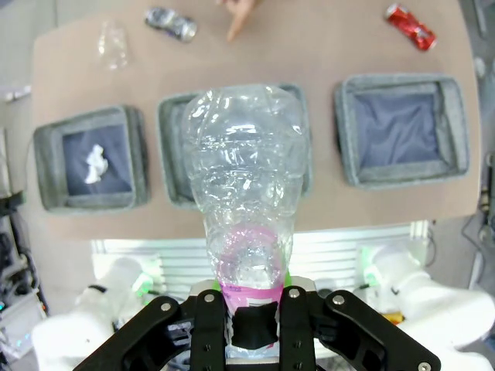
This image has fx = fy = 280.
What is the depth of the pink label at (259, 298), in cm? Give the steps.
Actual span ≈ 2.2 cm
Edge pixels: (225, 298), (279, 299)
Span in the image = √((279 − 225)² + (299 − 298)²) = 54 px
Depth = focal length × actual span / span in the image = 280 × 2.2 / 54 = 11.4 cm
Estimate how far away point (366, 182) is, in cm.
54.1
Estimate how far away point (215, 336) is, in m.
0.09
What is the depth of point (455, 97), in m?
0.46
